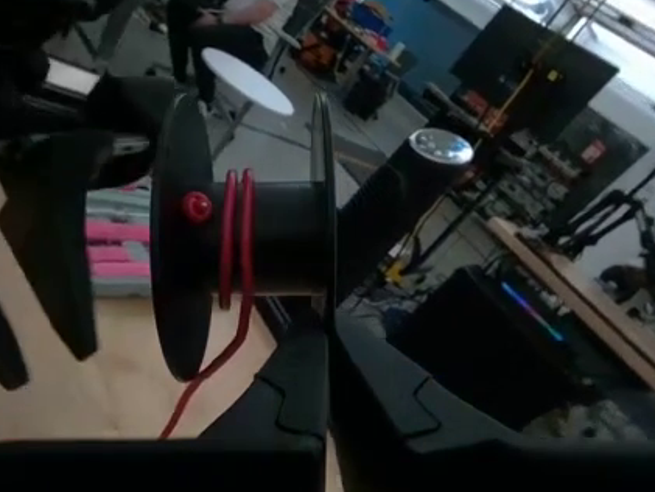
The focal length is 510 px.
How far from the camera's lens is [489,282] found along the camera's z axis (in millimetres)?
2146

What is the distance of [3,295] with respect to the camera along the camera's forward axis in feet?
1.204

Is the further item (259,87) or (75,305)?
(259,87)

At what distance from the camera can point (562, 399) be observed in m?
1.868

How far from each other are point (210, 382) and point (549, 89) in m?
2.370

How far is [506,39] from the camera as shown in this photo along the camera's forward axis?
2.546 meters

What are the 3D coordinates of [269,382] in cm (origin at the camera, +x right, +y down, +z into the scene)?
(-0.8, 1.9, 7.1)

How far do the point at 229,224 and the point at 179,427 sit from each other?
32.5 centimetres

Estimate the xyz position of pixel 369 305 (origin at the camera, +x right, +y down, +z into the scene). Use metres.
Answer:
(0.200, 0.294, 2.520)

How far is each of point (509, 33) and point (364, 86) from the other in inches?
104.08

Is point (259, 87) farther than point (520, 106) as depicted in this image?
No

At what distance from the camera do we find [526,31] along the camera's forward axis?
8.120 ft

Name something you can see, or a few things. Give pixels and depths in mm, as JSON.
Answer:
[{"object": "black plastic spool", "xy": [241, 245], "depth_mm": 115}]

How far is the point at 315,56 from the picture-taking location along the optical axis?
522.5 centimetres

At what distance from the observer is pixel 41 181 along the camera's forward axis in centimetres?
17.1

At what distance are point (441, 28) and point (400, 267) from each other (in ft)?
10.113

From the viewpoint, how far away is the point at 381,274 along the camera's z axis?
256.3 centimetres

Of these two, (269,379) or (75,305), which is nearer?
(269,379)
